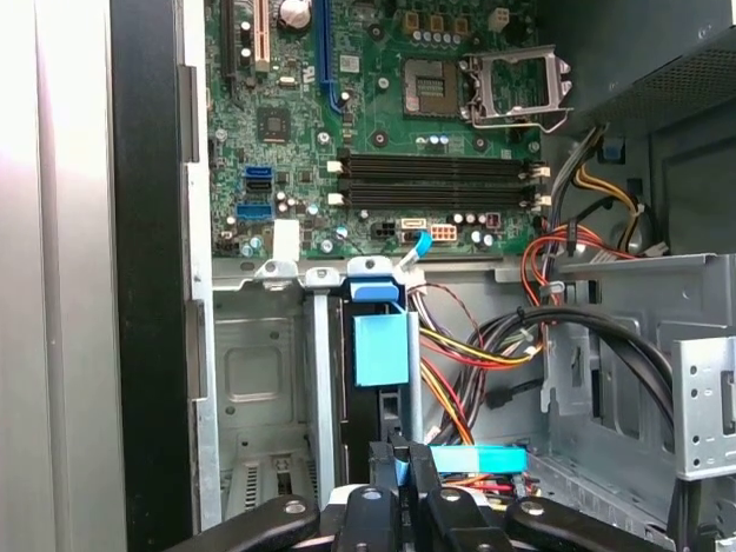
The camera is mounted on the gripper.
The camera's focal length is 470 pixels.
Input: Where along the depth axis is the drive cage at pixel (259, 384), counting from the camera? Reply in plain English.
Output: Roughly 0.310 m from the viewpoint.
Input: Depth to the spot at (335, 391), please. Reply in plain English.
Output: The camera is 0.173 m from the spot at (335, 391).
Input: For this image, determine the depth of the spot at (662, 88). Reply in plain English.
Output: About 0.277 m from the camera.
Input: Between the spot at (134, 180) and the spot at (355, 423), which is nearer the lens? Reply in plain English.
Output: Going with the spot at (134, 180).
